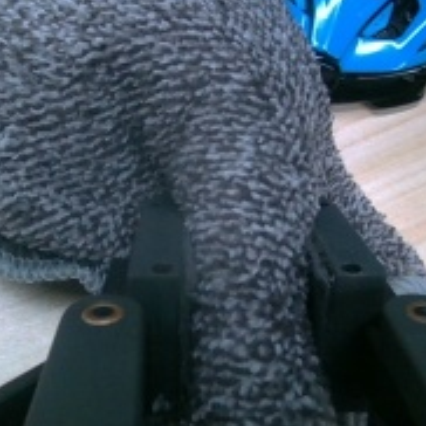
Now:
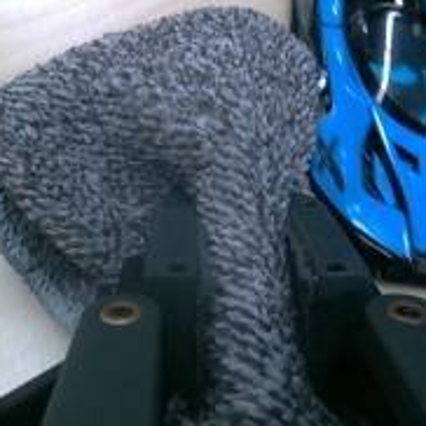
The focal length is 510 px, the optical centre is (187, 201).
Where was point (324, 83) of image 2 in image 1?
out of view
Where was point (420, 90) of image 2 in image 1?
out of view
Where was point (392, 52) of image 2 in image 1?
out of view
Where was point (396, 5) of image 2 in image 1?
out of view
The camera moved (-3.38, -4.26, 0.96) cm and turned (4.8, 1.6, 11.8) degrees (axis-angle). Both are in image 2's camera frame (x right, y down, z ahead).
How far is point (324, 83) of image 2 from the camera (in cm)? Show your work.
In image 1: out of view, so can't triangulate
Depth by eye ~ 12.6 cm
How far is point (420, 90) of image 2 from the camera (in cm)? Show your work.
In image 1: out of view, so can't triangulate
Depth by eye ~ 12.9 cm
